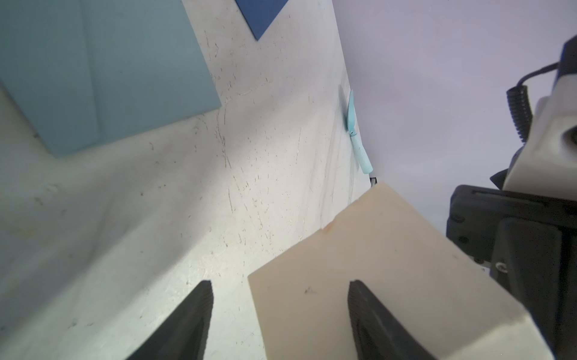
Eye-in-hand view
Q: Is the dark blue paper seen at (261, 11) right of the gripper or left of it?
A. left
B. right
A: A
Q: How much do I need to move up or down, in my own frame, to center the gripper on the dark blue paper seen at (261, 11)?
A. up: 14 centimeters
B. down: 14 centimeters
A: A
Q: Ignoring left-right and up-down, how far ahead of the fingers along the approach axis is the dark blue paper seen at (261, 11)?
A. 37 centimeters
B. 14 centimeters
C. 23 centimeters
D. 60 centimeters
A: C
